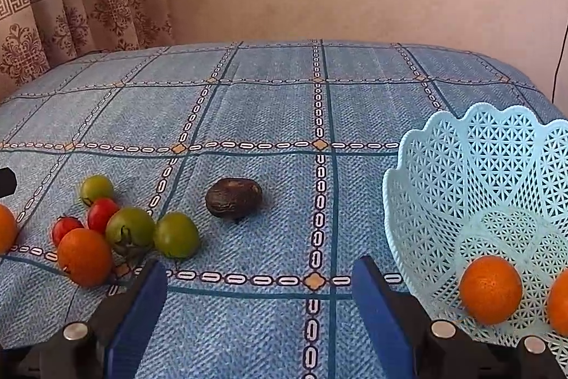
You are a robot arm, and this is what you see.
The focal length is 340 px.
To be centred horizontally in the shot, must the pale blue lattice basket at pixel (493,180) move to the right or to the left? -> Left.
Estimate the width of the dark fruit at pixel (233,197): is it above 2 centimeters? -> Yep.
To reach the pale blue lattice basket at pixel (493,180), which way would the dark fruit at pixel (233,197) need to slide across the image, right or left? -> Right.
